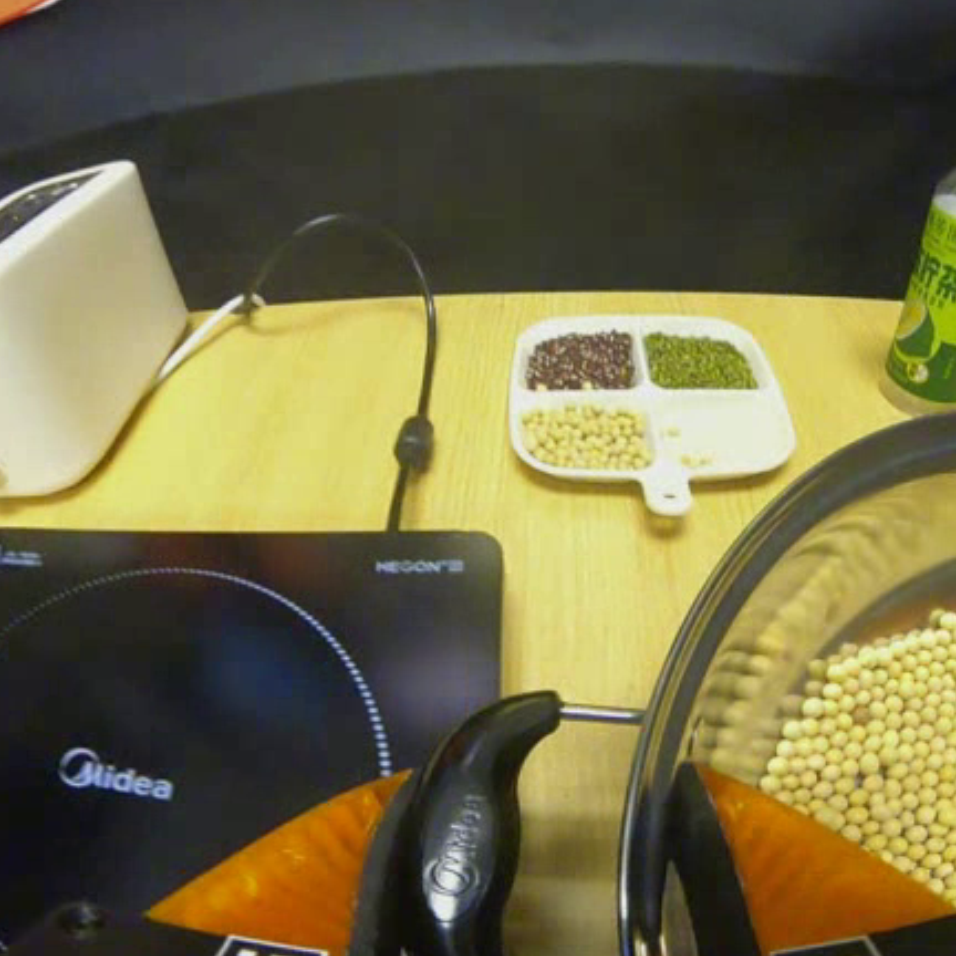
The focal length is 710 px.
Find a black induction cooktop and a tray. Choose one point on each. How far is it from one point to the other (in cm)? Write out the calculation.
Black induction cooktop: at (167, 680), depth ≈ 21.1 cm
Tray: at (718, 430), depth ≈ 36.8 cm
Gap in the image plane ≈ 24.6 cm
Depth gap = 36.8 − 21.1 = 15.7 cm
Distance = √(gap in the image plane² + depth gap²) = √(24.6² + 15.7²) = 29.2 cm
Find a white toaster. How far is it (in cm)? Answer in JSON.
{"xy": [18, 326], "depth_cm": 27.3}
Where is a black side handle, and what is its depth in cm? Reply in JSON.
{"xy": [461, 861], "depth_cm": 10.5}
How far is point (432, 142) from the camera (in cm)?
46.7
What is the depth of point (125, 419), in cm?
38.3
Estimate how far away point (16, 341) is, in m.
0.274
